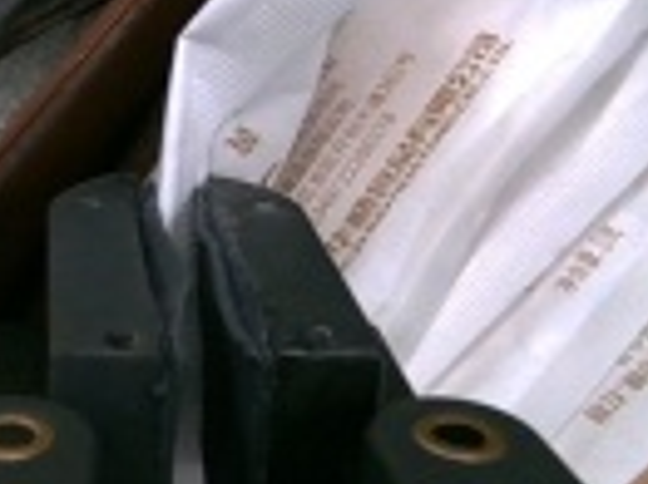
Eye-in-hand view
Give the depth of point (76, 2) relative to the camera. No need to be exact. About 123 millimetres.
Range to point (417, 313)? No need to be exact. About 108 millimetres.
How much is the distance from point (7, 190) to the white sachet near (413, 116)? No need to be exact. About 50 millimetres.
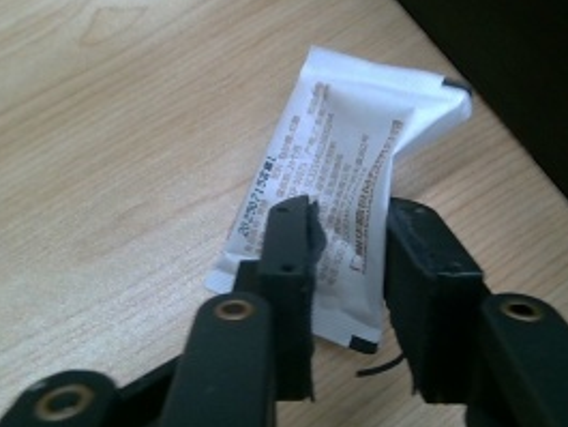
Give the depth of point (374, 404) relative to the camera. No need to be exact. About 112 millimetres.
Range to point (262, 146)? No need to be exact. About 129 millimetres.
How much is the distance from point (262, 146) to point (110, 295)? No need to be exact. About 55 millimetres.
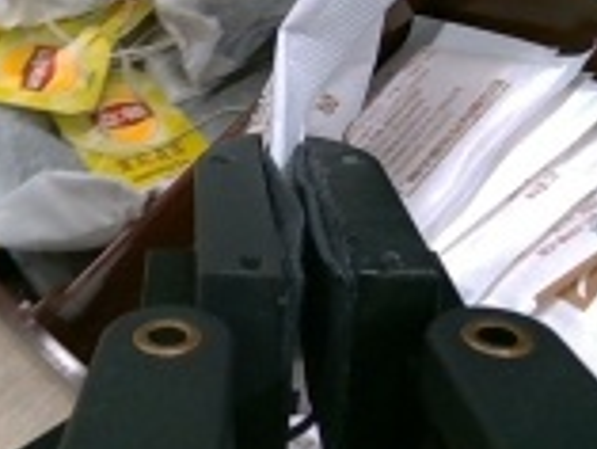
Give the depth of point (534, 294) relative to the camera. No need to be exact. About 153 millimetres.
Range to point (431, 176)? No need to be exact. About 168 millimetres.
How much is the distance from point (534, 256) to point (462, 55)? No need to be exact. About 55 millimetres.
